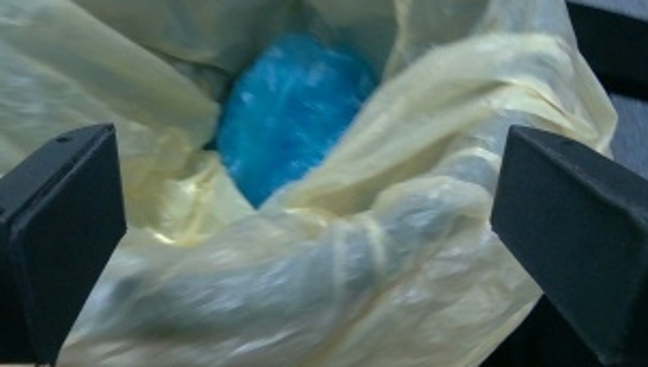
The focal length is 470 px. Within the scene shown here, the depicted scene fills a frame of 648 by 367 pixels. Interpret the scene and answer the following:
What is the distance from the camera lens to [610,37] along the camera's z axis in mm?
451

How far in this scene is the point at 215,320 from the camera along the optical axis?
0.121m

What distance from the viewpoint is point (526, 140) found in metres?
0.093

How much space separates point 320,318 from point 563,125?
0.351 feet

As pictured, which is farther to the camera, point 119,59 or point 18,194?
point 119,59

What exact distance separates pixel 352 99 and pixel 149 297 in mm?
208

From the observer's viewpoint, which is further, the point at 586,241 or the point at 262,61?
the point at 262,61

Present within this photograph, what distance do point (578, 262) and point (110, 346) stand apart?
0.110 meters

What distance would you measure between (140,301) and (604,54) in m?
0.467

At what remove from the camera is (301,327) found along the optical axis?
0.136 m

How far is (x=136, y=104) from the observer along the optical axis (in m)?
0.279

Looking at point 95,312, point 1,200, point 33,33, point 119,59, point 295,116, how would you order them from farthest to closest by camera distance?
1. point 295,116
2. point 119,59
3. point 33,33
4. point 95,312
5. point 1,200

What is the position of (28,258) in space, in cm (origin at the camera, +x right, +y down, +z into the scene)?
(-4.3, 1.1, 6.5)

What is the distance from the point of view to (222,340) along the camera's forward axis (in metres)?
0.131

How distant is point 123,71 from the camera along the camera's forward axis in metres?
0.262

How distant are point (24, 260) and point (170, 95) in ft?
0.805

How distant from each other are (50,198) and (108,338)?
0.202 ft

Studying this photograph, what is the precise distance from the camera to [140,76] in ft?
0.889

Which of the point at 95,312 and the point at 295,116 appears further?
the point at 295,116

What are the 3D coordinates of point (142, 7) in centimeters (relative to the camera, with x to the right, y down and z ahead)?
(-11.1, -10.8, 27.2)

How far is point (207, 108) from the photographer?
318 mm

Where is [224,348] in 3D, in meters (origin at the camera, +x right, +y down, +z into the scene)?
(-0.029, 0.047, 0.133)

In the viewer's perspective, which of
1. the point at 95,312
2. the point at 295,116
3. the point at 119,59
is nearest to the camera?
the point at 95,312
